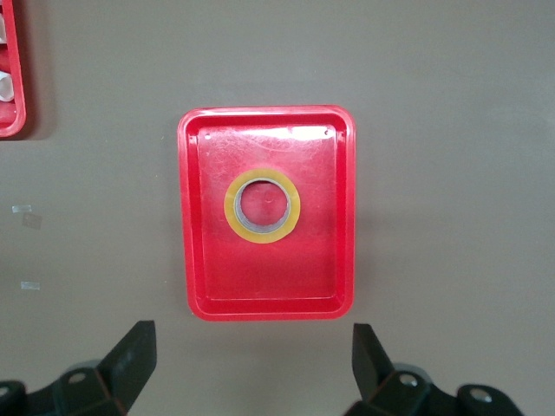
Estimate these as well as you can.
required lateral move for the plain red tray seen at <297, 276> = right
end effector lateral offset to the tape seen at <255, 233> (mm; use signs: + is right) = -22
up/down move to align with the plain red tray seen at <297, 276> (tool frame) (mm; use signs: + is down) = 97
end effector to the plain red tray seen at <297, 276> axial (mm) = 383
